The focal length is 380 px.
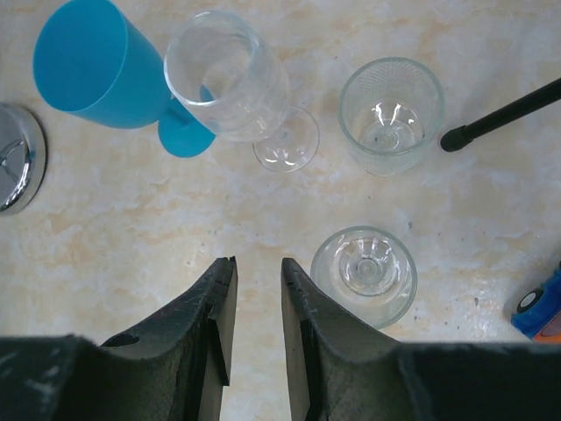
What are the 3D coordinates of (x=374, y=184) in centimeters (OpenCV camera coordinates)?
(8.8, -2.4, 36.2)

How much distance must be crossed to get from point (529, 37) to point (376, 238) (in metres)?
0.221

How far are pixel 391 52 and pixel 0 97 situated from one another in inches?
19.92

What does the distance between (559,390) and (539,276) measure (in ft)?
1.147

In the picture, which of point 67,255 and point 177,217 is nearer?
point 177,217

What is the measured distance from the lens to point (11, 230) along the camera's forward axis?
47.3 centimetres

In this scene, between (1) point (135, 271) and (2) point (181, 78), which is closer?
(2) point (181, 78)

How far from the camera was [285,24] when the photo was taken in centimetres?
40.0

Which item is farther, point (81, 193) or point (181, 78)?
point (81, 193)

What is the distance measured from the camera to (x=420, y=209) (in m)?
0.350

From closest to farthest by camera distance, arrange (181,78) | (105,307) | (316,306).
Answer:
1. (316,306)
2. (181,78)
3. (105,307)

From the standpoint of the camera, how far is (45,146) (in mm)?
468

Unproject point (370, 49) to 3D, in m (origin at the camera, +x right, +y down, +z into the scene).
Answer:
(0.088, -0.158, 0.375)

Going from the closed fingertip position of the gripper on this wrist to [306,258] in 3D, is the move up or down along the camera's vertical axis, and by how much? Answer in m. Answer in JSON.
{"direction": "down", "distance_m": 0.025}

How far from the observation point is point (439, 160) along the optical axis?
349mm

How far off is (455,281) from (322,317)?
0.291 m

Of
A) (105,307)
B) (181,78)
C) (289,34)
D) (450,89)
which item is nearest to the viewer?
(181,78)

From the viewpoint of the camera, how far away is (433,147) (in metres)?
0.351

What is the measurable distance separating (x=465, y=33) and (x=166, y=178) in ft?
1.088

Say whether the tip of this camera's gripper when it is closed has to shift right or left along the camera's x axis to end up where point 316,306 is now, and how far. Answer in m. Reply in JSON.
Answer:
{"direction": "right", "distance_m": 0.019}

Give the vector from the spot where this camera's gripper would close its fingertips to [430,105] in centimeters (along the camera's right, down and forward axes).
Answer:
(11.4, -9.4, 11.7)

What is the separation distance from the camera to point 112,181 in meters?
0.439

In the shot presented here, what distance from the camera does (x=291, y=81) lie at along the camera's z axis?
0.393 m

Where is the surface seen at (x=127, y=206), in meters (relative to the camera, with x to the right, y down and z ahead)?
(-0.177, -0.005, 0.431)

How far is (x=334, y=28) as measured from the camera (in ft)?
1.267

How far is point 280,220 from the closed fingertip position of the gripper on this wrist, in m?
0.234

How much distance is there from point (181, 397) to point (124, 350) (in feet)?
0.042
